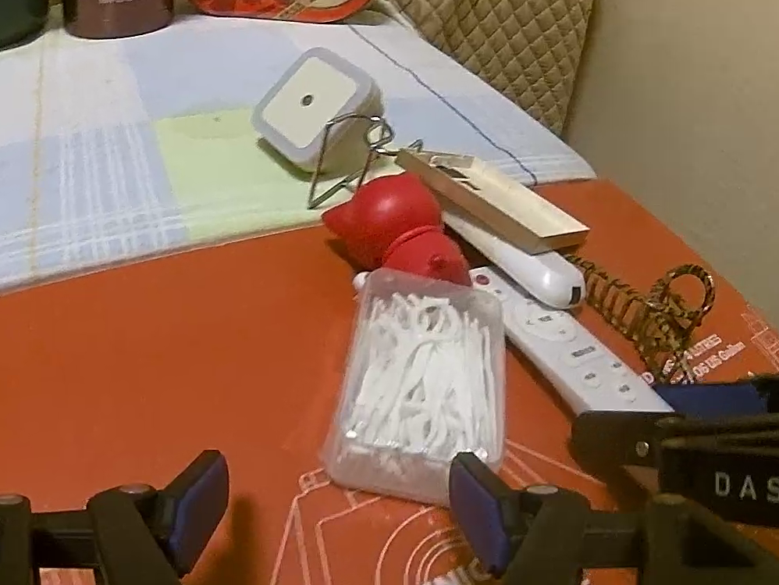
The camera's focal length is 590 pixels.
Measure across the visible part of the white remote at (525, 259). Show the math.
Real size ≈ 6.5 cm
Edge pixels: (472, 220), (581, 302)
Apparent size = √((581 - 472)² + (302 - 220)²) = 136 px
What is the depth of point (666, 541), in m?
0.074
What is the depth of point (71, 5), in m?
0.435
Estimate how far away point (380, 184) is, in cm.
25.7
